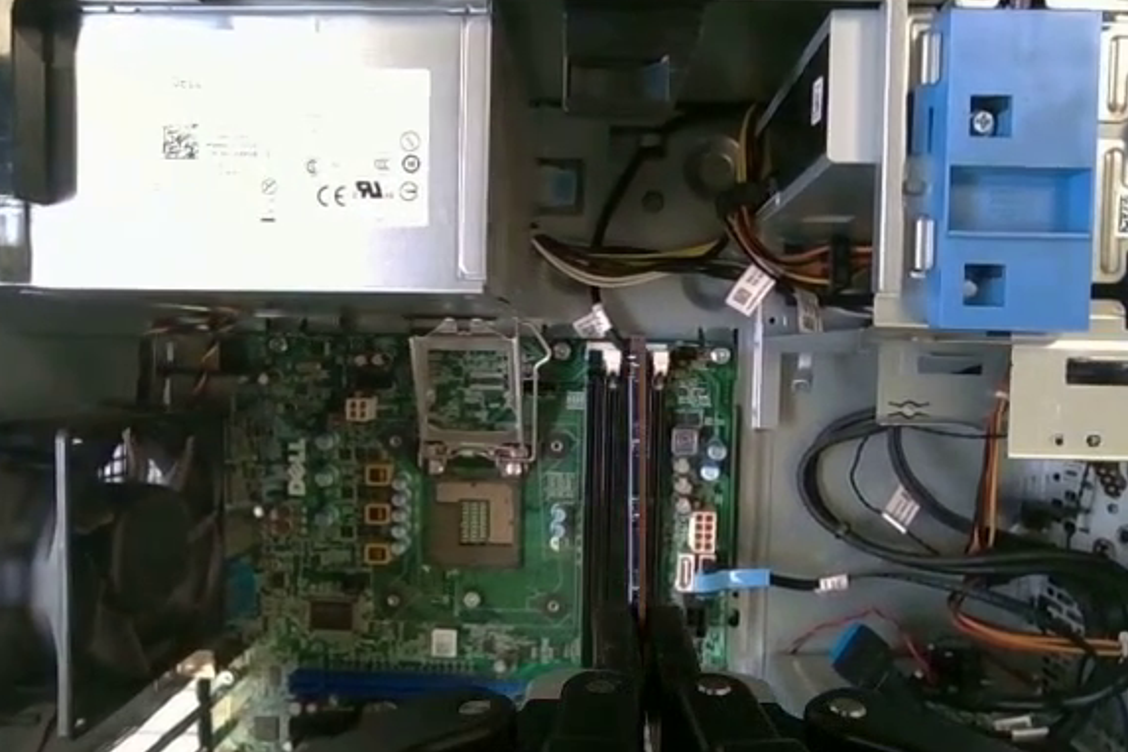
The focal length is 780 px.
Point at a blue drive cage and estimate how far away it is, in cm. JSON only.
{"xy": [1006, 113], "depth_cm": 19.8}
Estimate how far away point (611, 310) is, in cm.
36.3
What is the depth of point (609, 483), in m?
0.353
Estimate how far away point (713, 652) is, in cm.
36.0
